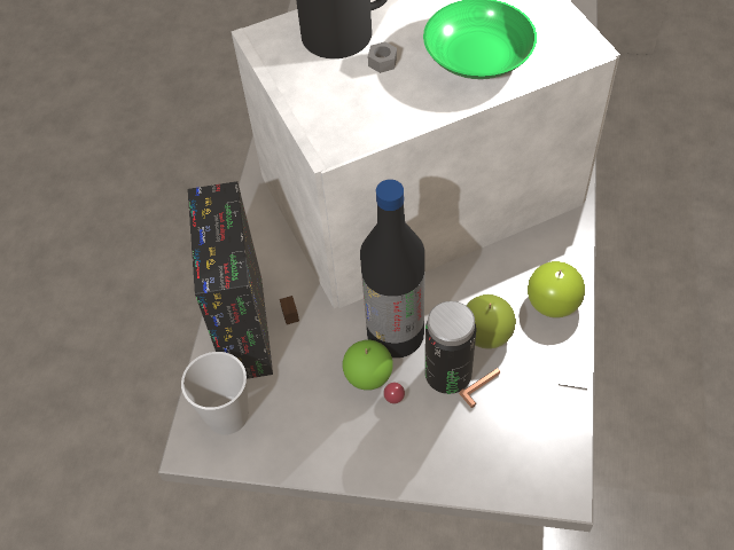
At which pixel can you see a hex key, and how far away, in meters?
(477, 386), 1.196 meters

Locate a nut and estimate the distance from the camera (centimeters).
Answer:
(383, 53), 114.0 centimeters

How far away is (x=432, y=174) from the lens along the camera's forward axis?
1140mm

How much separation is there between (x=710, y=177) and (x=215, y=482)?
1.542 m

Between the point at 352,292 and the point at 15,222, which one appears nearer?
the point at 352,292

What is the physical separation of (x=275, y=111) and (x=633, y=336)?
1155 mm

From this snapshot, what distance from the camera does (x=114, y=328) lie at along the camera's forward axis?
2.066m

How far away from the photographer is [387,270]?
107.3cm

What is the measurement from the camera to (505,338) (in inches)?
47.11

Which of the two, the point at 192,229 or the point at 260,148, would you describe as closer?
the point at 192,229

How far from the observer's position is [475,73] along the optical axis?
111.6cm

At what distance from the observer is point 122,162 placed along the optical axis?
233.9 cm

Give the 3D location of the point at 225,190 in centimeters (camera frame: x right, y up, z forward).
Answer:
(-17.0, 10.1, 112.9)

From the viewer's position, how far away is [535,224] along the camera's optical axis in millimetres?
1340

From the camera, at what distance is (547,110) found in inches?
45.03

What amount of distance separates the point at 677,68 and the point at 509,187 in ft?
4.622

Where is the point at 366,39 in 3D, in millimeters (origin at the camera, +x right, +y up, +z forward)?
(-1, 288, 1149)

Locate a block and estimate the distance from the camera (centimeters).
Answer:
(289, 309), 125.2 centimeters

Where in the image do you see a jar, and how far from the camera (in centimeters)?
(450, 347), 110.1 centimeters

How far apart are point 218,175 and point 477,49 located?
1263 mm

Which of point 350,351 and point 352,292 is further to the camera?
point 352,292
